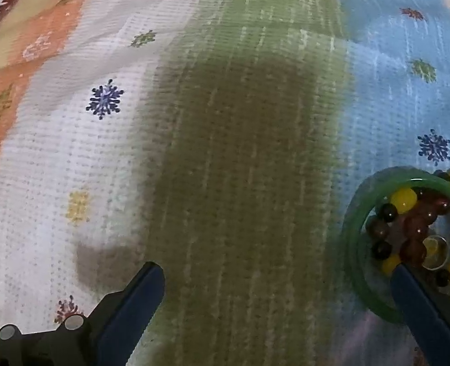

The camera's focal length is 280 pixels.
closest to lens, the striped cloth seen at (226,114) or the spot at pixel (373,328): the spot at pixel (373,328)
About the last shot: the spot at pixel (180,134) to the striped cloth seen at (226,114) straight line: 1.0 in
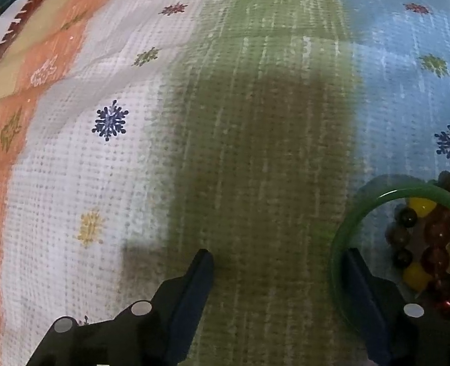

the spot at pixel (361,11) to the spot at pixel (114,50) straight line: 7.0 in
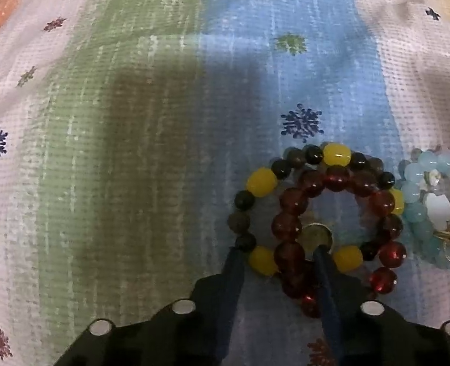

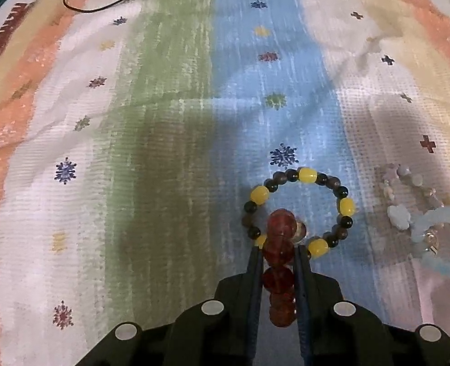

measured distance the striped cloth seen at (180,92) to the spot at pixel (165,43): 3.3 in
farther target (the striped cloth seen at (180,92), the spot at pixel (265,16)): the spot at pixel (265,16)
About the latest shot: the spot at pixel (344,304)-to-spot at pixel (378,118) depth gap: 6.0 in
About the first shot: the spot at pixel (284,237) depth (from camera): 4.7 in
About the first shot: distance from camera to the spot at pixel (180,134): 5.3 in
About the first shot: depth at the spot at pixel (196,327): 4.3 in
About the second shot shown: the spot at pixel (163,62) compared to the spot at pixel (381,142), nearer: the spot at pixel (381,142)
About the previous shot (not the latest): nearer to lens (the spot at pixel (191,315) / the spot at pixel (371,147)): the spot at pixel (191,315)
